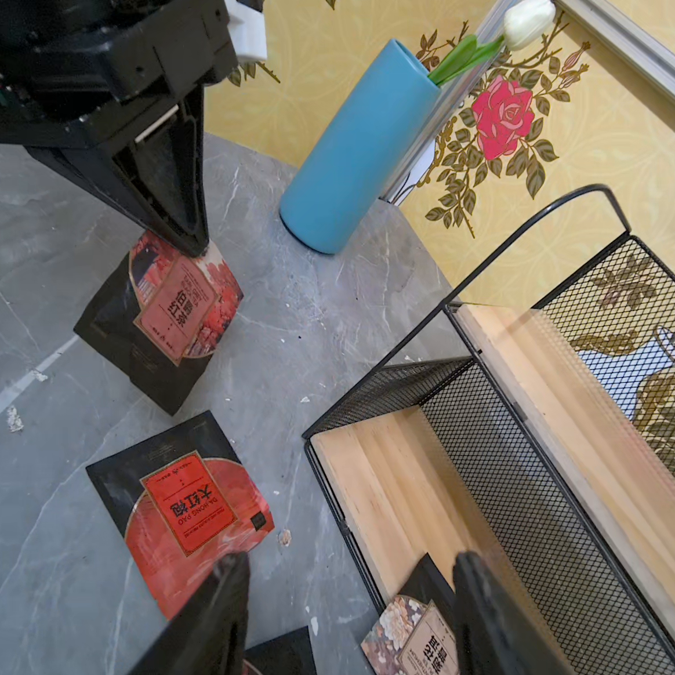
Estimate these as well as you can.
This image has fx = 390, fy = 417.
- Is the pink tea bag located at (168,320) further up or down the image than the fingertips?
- up
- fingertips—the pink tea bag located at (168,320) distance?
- 6.3 in
